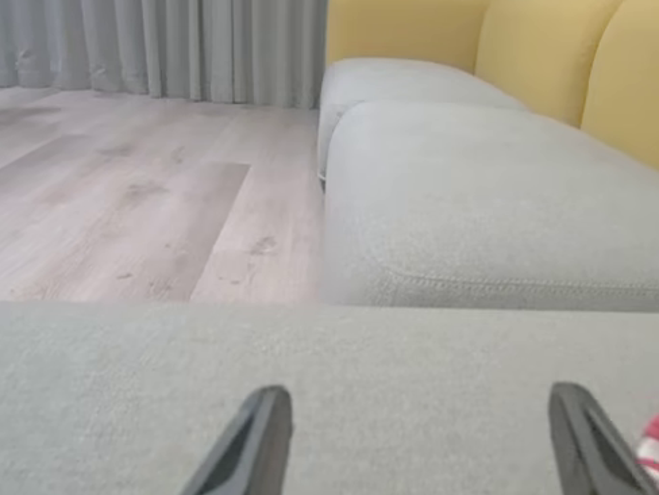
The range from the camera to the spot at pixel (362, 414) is 0.30 m.
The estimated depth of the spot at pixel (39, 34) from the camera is 3.64 m.
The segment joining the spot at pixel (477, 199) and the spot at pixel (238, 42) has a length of 3.10 m.
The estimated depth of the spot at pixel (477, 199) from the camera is 0.75 m.
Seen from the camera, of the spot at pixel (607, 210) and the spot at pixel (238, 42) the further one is the spot at pixel (238, 42).
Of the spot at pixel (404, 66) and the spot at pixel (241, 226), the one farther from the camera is the spot at pixel (404, 66).
